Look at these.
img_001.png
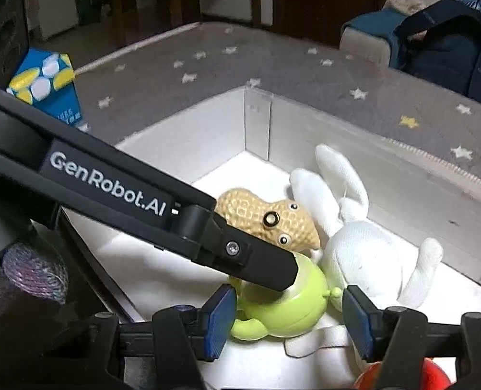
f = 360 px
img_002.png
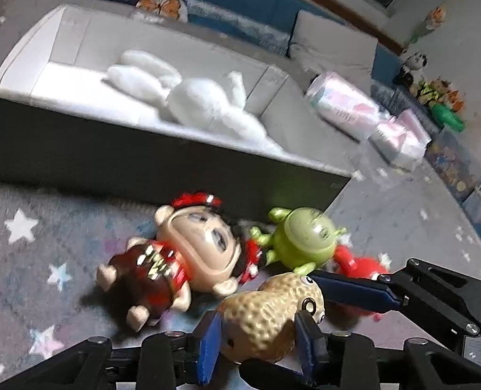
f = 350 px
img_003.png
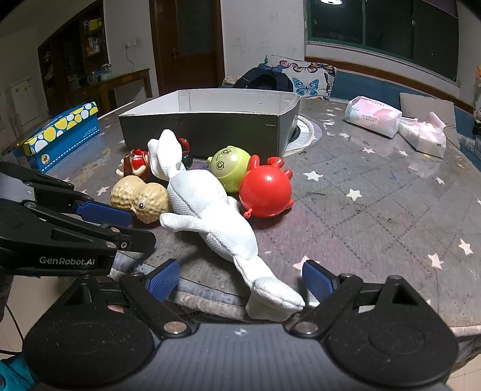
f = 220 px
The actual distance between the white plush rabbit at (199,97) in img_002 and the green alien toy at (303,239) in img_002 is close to 15.9 cm.
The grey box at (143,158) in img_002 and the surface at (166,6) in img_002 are 148.1 cm apart.
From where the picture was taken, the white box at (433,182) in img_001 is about 21.1 cm away.
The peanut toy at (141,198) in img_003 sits 20.3 cm from the camera.
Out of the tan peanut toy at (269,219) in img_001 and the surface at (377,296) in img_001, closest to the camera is the surface at (377,296) in img_001.
